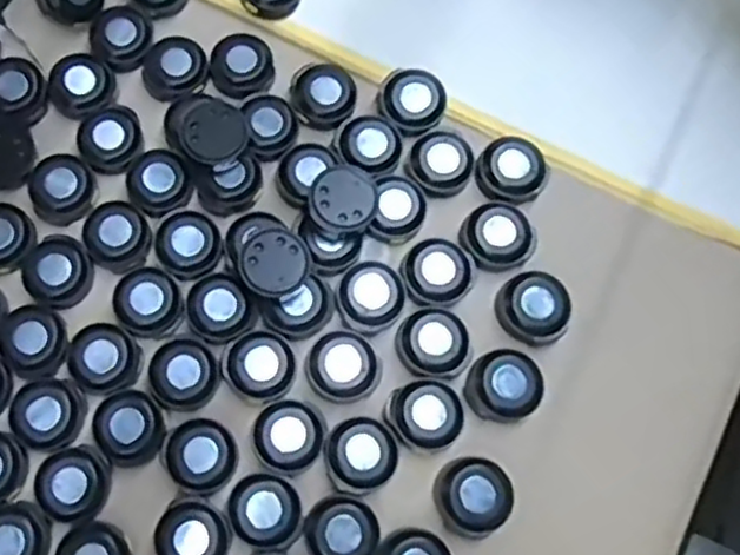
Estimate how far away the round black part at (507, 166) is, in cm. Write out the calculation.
Edges: (476, 171), (547, 171)
Real span ≈ 3.2 cm
Span in pixels = 547 - 476 = 71 px
Focal length ≈ 840 px
Distance from the camera = focal length × real span / span in pixels = 840 × 3.2 / 71 = 37.9 cm
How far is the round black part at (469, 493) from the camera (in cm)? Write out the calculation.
Edges: (434, 497), (514, 497)
Real span ≈ 3.1 cm
Span in pixels = 514 - 434 = 80 px
Distance from the camera = focal length × real span / span in pixels = 840 × 3.1 / 80 = 32.5 cm
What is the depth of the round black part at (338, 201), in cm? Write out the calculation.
Edges: (342, 164), (342, 237)
Real span ≈ 3.1 cm
Span in pixels = 237 - 164 = 73 px
Distance from the camera = focal length × real span / span in pixels = 840 × 3.1 / 73 = 35.7 cm
